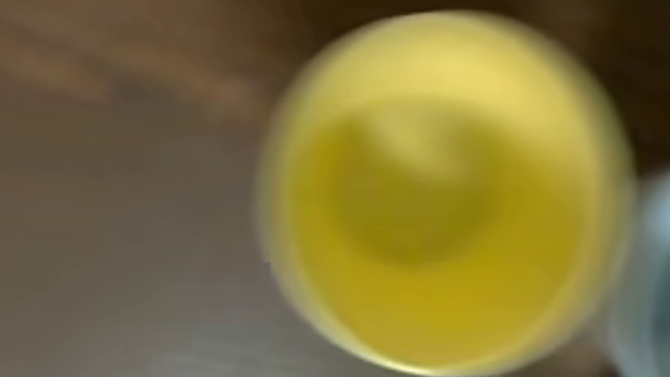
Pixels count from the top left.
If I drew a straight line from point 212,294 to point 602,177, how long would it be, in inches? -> 5.0 in
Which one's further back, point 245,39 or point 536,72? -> point 245,39
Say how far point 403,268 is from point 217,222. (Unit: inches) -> 2.3 in
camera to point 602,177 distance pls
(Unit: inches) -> 7.1 in
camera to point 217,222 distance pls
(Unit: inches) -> 10.1 in
